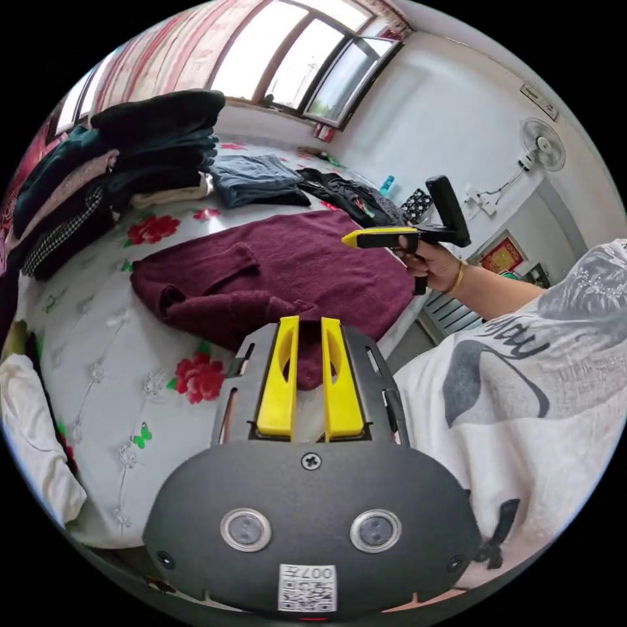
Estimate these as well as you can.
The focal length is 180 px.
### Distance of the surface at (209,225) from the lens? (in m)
0.494 meters.

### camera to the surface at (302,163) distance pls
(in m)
1.418 meters.

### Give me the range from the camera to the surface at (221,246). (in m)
0.447 meters.

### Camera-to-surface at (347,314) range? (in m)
0.486 meters.

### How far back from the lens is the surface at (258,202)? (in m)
0.659 meters.

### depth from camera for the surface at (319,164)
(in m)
1.651 meters.

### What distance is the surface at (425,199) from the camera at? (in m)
1.613 meters.

